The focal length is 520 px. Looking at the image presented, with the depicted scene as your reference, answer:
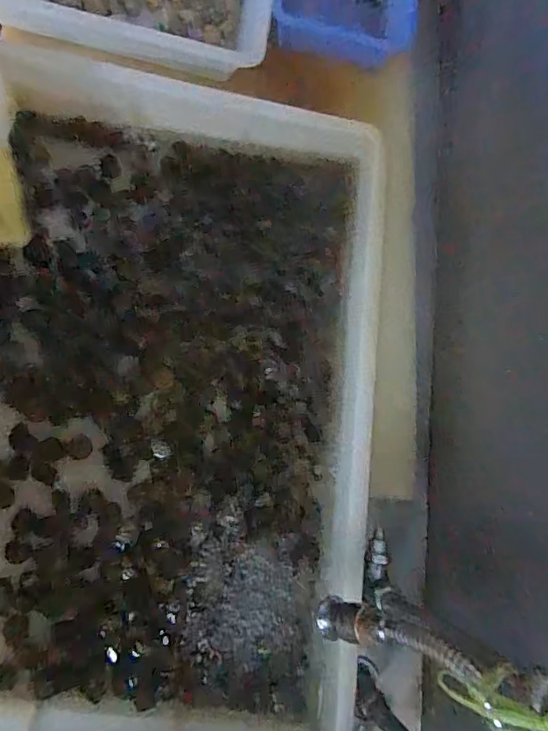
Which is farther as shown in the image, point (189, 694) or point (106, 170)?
point (106, 170)

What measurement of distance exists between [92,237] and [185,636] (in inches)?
15.84

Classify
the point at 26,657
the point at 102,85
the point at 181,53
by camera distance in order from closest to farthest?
1. the point at 26,657
2. the point at 102,85
3. the point at 181,53

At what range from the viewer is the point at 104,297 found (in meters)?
0.527

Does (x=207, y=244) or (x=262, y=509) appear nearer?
(x=262, y=509)

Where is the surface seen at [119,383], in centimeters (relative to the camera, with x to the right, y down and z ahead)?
(-16.0, 1.8, 51.3)

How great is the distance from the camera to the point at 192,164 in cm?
56.7

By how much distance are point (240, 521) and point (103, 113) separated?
445 mm

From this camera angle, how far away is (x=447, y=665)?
0.318 meters

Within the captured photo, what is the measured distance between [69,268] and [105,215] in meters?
0.071

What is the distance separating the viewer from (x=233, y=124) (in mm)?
552

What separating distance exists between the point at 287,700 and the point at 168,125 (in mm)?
577

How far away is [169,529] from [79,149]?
16.07 inches

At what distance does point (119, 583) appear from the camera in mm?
477

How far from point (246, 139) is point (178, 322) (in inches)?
8.54

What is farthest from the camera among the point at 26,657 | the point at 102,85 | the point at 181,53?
the point at 181,53

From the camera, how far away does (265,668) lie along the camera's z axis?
469 millimetres

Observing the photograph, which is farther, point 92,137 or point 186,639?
point 92,137

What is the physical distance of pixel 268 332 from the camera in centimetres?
53.9

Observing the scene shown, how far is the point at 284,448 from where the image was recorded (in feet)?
1.707

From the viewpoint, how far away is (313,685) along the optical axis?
0.463m

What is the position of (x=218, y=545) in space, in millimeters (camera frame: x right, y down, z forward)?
(-57, 170, 490)

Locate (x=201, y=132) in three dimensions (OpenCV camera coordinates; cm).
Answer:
(-8.4, -25.5, 56.0)
